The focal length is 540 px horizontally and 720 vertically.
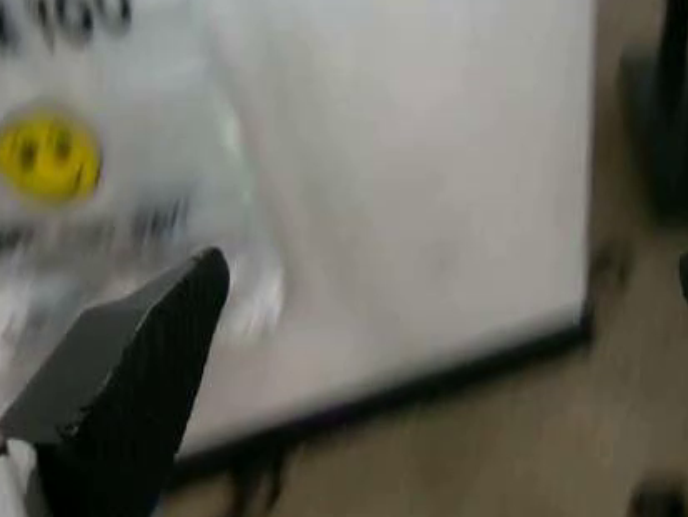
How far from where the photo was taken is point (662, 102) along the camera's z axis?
34.19 inches

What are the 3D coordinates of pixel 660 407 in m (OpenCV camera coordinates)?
(0.362, 0.128, 0.585)

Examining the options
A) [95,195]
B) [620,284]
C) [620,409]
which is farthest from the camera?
[620,284]

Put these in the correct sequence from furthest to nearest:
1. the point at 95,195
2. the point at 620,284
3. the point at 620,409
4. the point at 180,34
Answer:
1. the point at 620,284
2. the point at 620,409
3. the point at 95,195
4. the point at 180,34

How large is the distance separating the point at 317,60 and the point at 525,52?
0.193m

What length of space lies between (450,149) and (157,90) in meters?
0.267

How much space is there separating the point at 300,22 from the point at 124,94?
0.492ft

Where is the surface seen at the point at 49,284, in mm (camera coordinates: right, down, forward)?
(-279, 18, 541)

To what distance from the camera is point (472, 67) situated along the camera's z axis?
0.494 m

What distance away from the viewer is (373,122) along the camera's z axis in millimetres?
510

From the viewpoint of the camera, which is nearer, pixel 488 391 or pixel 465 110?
pixel 465 110

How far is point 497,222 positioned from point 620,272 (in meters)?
0.279

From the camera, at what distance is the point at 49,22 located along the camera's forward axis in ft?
1.437

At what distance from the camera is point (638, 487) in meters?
0.535

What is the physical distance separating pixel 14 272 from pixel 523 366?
559 millimetres

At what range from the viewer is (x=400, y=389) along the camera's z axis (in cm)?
67.4

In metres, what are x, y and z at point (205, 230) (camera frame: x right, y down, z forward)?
(-0.122, -0.018, 0.496)

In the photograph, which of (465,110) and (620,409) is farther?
(620,409)

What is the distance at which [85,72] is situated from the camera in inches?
17.67

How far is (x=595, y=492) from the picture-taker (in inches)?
21.60

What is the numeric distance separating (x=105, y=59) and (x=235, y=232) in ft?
0.474

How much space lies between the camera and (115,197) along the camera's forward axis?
495 mm

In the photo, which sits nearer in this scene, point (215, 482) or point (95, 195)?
point (95, 195)
